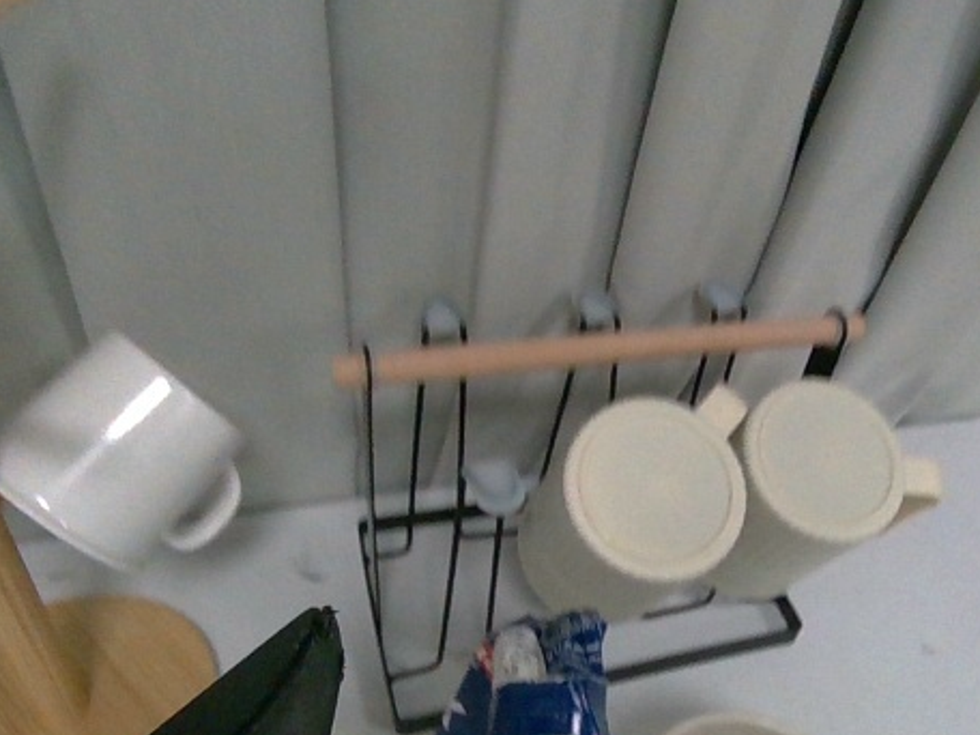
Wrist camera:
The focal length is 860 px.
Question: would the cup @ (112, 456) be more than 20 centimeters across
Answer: no

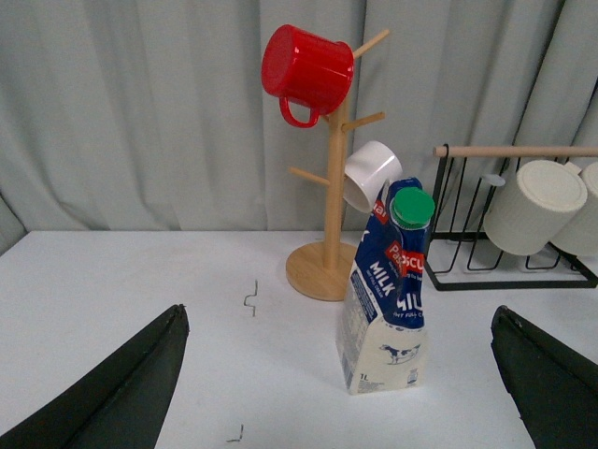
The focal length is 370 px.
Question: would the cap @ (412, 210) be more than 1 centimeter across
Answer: yes

